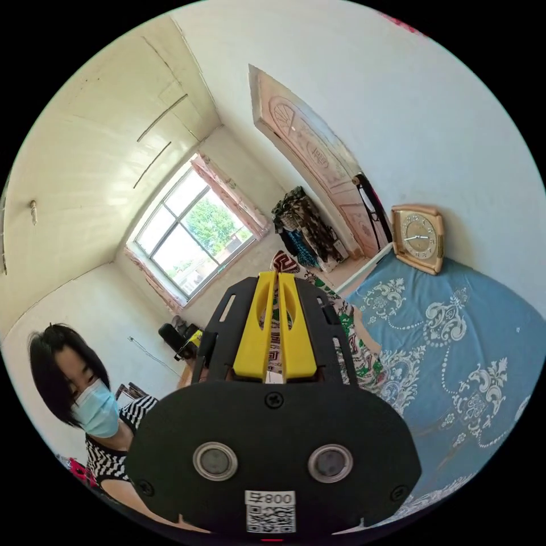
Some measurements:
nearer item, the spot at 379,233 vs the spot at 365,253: the spot at 379,233
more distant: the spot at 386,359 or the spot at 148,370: the spot at 148,370
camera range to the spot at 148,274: 2.75 m
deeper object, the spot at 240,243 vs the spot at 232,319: the spot at 240,243
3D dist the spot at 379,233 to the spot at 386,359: 0.89 m
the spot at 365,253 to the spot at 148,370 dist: 4.08 m
